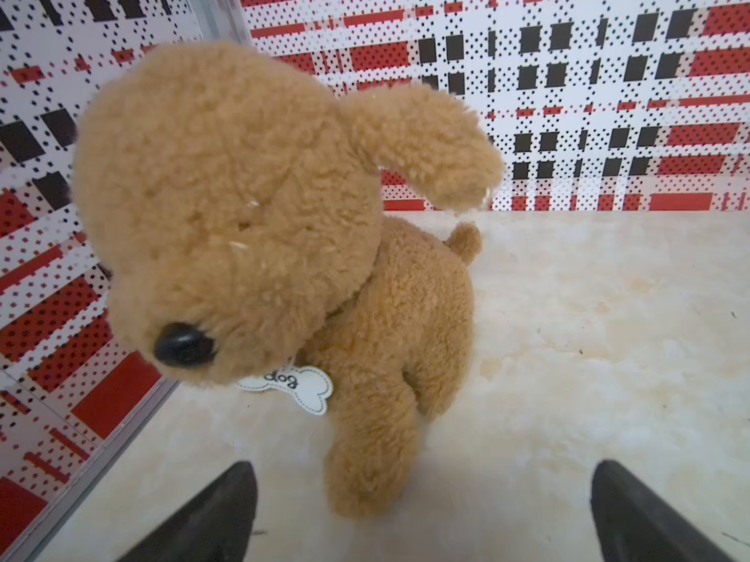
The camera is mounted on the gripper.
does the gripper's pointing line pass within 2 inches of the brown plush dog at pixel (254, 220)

nope

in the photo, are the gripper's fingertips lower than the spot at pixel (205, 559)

nope

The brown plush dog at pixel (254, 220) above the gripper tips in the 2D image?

yep

